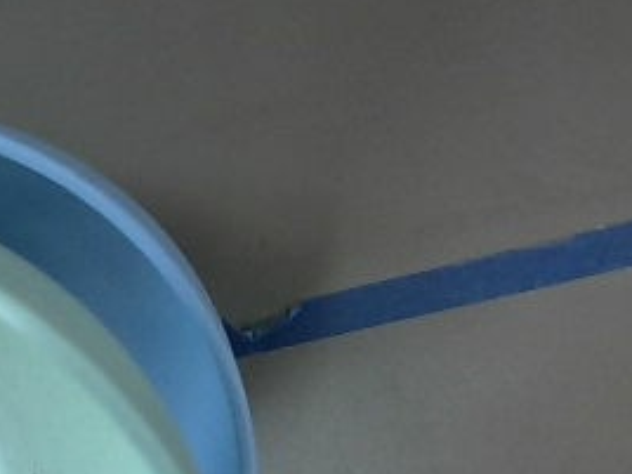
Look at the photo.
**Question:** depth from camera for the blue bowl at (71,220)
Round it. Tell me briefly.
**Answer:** Looks like 22 cm.

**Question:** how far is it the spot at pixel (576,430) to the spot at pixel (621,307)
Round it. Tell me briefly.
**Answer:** ~3 cm

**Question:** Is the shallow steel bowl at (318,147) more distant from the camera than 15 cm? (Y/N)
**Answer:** I'd need a view that shows the shallow steel bowl, and this one doesn't.

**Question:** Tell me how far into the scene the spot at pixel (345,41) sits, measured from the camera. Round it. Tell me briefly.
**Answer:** Close to 23 cm.

